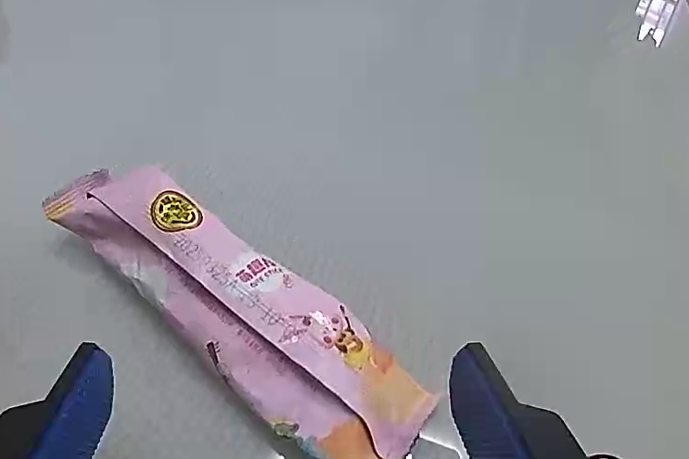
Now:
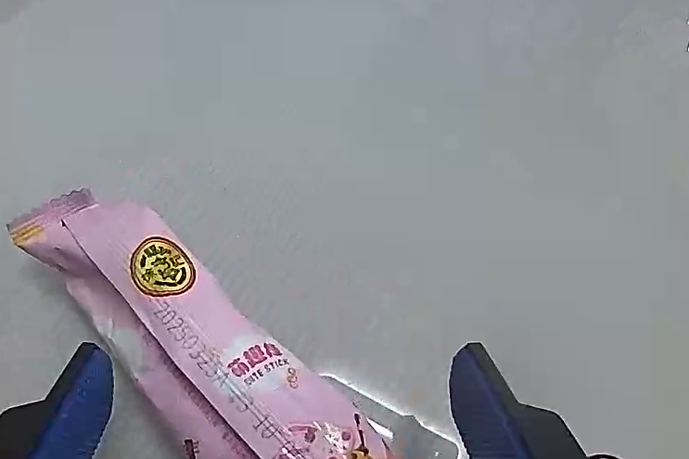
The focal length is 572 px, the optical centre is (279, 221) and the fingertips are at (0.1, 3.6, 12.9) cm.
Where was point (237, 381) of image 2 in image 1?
[244, 285]
